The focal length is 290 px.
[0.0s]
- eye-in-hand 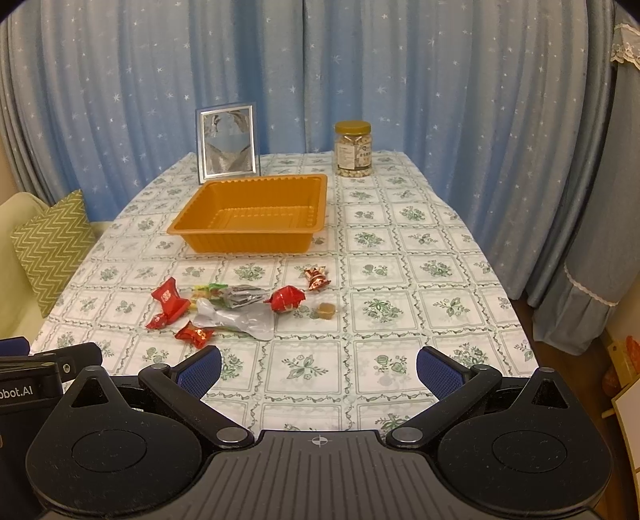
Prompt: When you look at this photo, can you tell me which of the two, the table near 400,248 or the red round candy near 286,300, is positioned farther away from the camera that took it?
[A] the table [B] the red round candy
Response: [A]

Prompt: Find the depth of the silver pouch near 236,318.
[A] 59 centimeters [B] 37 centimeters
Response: [B]

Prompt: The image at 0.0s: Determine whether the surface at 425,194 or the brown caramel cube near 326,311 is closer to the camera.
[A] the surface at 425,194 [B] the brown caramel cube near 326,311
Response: [B]

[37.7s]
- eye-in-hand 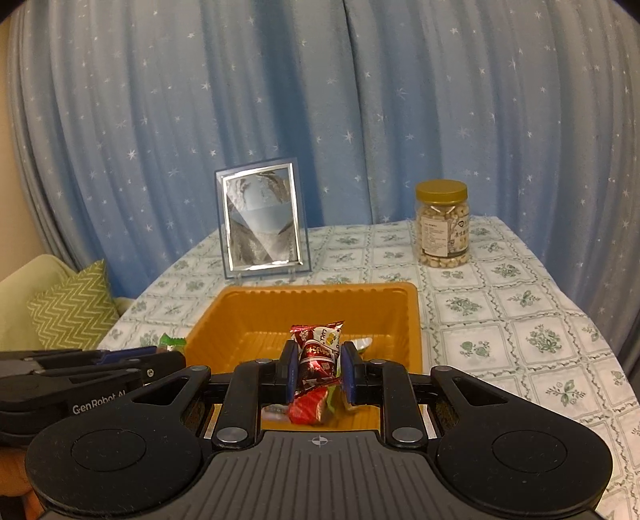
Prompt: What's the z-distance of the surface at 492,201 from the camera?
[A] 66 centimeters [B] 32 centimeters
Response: [A]

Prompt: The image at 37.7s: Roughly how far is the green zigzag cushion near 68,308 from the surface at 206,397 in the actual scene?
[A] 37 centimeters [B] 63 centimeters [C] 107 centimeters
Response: [C]

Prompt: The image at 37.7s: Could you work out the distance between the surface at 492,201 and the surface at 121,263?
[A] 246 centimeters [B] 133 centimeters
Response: [B]

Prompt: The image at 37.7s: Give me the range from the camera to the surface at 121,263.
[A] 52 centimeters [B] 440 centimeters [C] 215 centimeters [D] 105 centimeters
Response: [D]

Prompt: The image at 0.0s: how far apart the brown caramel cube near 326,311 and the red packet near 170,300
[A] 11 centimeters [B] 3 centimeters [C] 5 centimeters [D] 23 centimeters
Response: [D]

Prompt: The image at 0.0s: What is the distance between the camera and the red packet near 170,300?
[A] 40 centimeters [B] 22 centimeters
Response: [A]

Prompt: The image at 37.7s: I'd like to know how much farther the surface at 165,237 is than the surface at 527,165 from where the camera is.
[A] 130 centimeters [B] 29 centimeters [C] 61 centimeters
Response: [B]

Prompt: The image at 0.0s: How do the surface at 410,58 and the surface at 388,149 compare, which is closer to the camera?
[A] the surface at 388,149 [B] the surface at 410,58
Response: [B]

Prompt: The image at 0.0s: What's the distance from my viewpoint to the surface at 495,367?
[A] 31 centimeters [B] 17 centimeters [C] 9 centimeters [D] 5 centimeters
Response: [A]

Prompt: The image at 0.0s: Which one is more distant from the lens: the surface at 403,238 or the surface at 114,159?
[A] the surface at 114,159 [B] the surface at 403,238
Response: [A]

